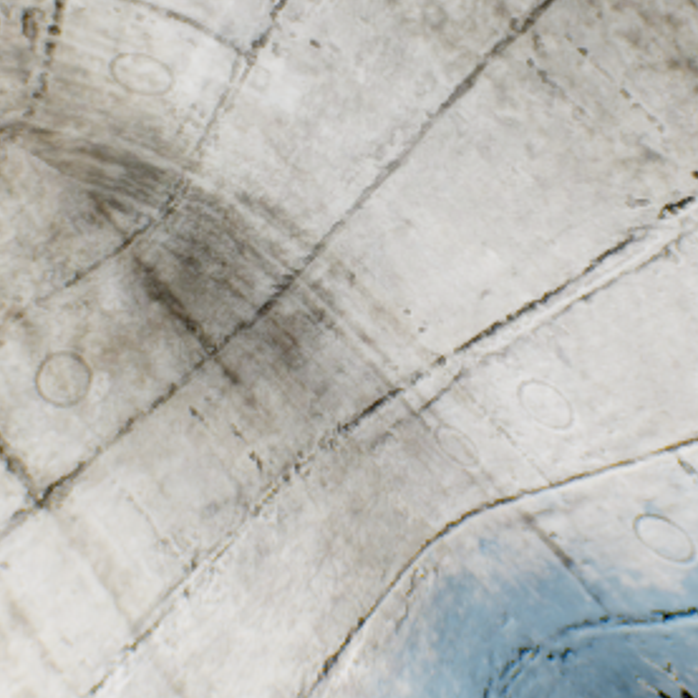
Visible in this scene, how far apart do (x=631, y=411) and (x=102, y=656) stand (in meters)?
1.10

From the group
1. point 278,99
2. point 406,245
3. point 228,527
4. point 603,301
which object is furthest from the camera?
point 228,527

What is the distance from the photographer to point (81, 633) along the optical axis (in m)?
1.68

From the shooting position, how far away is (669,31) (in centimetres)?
93

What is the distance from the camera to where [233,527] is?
1.87 metres

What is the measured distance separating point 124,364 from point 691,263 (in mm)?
1216

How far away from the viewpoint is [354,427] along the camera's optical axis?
6.49 ft

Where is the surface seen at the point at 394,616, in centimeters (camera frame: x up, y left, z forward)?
(-58, -10, 195)

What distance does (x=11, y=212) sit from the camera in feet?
5.44

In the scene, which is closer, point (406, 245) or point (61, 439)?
point (406, 245)

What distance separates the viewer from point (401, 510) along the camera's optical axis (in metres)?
2.00

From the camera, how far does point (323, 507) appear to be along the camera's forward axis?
1965mm

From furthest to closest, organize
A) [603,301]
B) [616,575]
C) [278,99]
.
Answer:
[616,575] > [278,99] > [603,301]

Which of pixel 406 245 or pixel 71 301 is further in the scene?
pixel 71 301

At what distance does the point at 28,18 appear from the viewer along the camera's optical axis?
130 cm

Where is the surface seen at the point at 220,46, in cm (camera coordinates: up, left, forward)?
(52, 22, 132)

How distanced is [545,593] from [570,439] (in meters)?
0.54

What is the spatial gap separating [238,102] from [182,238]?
0.49 m

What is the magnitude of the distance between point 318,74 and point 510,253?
443 millimetres

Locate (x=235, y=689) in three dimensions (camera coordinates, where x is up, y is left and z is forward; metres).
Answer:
(-0.66, 0.23, 1.77)

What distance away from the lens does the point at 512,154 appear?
121 centimetres

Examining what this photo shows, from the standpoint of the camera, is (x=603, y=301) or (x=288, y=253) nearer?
(x=603, y=301)

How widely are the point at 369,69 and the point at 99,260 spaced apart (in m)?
0.85
